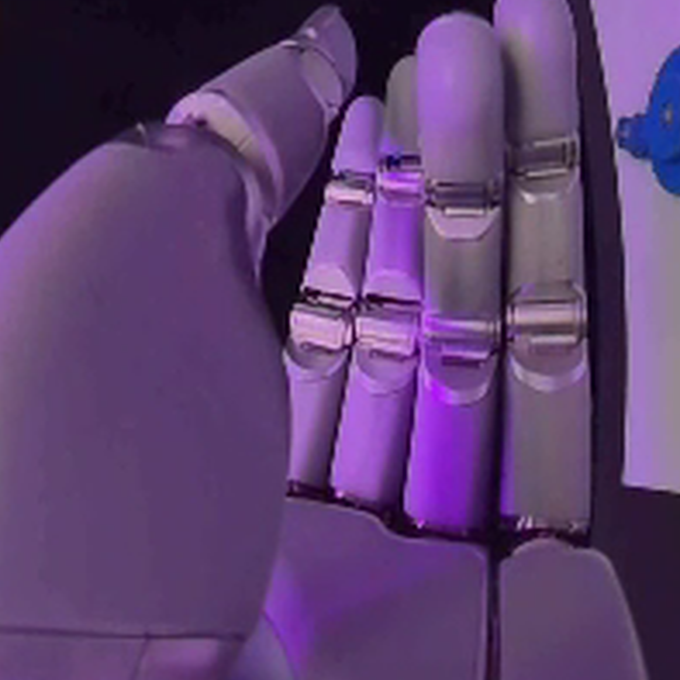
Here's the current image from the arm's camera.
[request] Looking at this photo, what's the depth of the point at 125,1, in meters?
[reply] 0.618 meters.
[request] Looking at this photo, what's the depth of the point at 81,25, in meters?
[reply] 0.621 meters.
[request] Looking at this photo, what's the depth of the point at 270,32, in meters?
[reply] 0.595 meters.
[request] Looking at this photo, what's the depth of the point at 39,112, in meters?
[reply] 0.611 meters.
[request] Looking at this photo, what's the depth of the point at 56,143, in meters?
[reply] 0.602 meters.
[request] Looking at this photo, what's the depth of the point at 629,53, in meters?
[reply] 0.251 meters.
